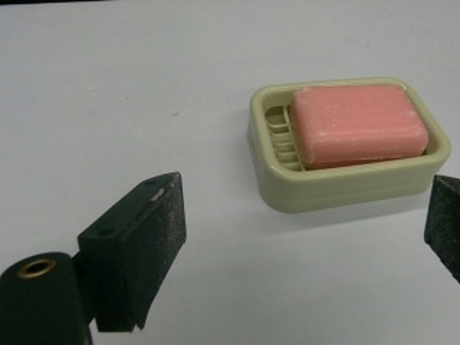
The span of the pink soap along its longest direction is 3.0 inches.
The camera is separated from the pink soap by 7.3 inches.
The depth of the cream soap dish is 7.2 inches.
